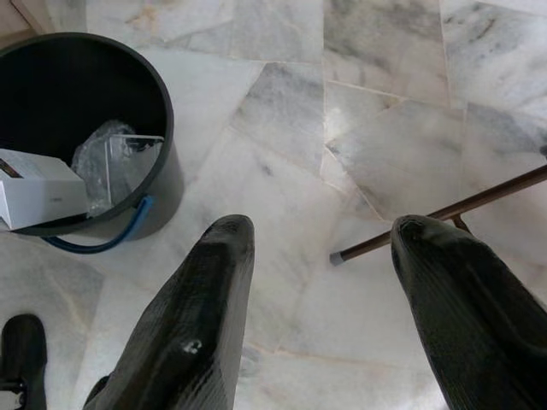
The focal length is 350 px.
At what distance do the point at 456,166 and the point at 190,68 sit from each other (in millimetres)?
675

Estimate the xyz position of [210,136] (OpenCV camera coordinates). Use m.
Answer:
(-0.132, -0.147, 0.782)

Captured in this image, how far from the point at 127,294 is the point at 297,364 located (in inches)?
14.31

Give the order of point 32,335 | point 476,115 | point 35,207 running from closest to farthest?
1. point 35,207
2. point 32,335
3. point 476,115

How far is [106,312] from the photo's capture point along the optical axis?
2.218ft

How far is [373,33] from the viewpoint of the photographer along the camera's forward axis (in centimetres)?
87.6

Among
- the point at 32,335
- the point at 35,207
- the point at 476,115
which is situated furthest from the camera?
the point at 476,115

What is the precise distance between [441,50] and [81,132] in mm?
868

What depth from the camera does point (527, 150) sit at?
0.84m

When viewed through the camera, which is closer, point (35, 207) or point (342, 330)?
point (35, 207)

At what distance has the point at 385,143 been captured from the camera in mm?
816

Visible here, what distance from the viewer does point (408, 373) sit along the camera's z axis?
2.311 ft

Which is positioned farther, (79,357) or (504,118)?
(504,118)

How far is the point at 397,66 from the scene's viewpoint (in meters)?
0.86

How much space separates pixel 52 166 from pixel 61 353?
363 millimetres

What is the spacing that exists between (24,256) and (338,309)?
638 mm

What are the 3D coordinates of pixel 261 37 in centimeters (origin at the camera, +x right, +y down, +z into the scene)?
(-2.0, -40.3, 84.9)

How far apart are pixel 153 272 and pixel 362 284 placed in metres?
0.44

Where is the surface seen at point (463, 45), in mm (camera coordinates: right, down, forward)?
(505, -404, 892)

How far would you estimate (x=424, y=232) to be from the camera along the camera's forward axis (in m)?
0.08

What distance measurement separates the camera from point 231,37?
844 millimetres

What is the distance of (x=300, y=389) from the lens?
0.68m
